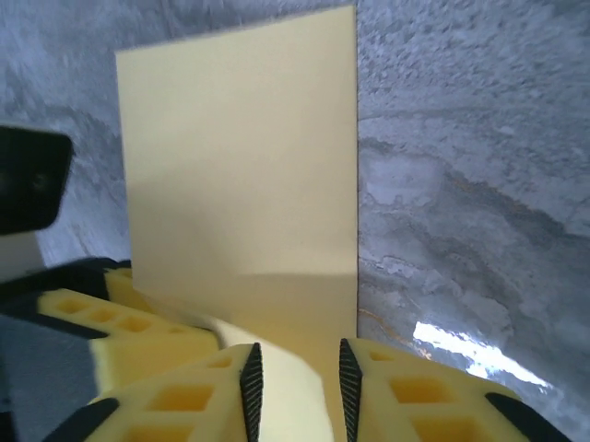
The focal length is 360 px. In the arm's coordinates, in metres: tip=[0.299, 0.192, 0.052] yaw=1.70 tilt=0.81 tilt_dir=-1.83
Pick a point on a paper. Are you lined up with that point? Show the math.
Paper: at (265, 266)
Going straight down, the gripper lands at: (379, 312)
Offset right in the image: about -0.048 m
Offset up in the image: about 0.009 m
Image right, in the arm's axes = (cos(yaw), sin(yaw)) = (cos(1.70), sin(1.70)) = (-0.129, 0.992)
Image up, in the arm's axes = (-sin(yaw), cos(yaw)) = (-0.992, -0.129)
Move = offset right * image right + offset up * image up = -0.048 * (-0.129, 0.992) + 0.009 * (-0.992, -0.129) = (-0.003, -0.049) m
Goal = tip + move = (0.299, 0.192) + (-0.003, -0.049) = (0.296, 0.143) m
Length of the move = sqrt((-0.003)^2 + (-0.049)^2) = 0.049 m
Lined up (within 0.02 m)? 0.049 >= 0.02, so no
